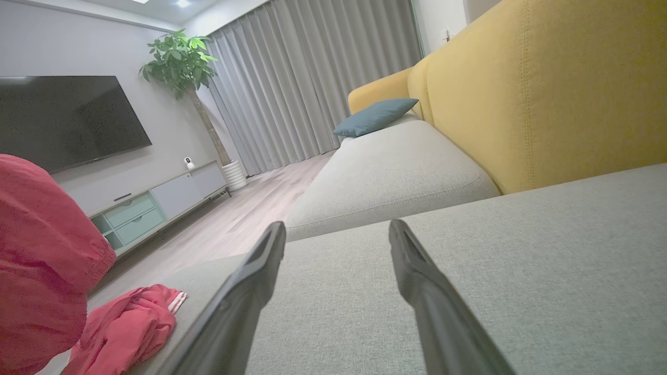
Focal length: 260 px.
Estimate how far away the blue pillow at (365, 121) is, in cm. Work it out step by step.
Actual size ~ 53.0 cm
Opposite edges: (340, 135), (412, 98)
Size in the image = sqrt((412 - 340)**2 + (135 - 98)**2) = 81 px
Distance = focal length * actual size / size in the image = 260 * 53.0 / 81 = 170.1 cm
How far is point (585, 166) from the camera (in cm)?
43.7
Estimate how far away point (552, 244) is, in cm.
25.4
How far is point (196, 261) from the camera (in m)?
1.640
